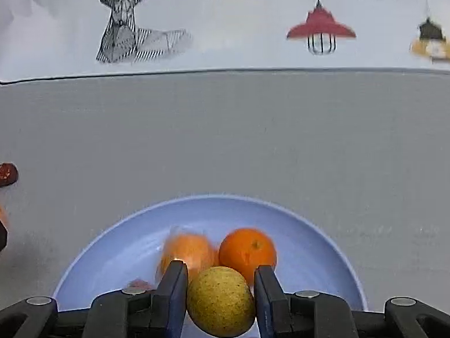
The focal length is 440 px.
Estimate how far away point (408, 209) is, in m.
0.312
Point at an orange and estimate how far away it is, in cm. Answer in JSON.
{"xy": [243, 250], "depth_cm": 26.8}
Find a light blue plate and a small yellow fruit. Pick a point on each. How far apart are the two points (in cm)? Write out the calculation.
Light blue plate: at (124, 253), depth ≈ 30.5 cm
Small yellow fruit: at (220, 303), depth ≈ 12.5 cm
Difference across the image ≈ 7.3 cm
Depth difference = 30.5 − 12.5 = 18.0 cm
Distance = √(difference across the image² + depth difference²) = √(7.3² + 18.0²) = 19.4 cm
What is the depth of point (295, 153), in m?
0.370
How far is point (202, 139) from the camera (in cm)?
39.6
